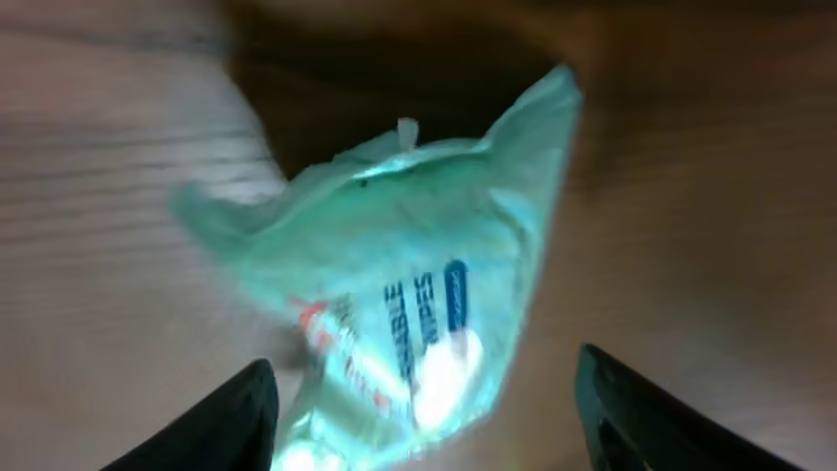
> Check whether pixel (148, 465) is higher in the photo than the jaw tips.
no
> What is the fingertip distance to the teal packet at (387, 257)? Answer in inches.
1.3
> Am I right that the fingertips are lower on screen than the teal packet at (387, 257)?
yes
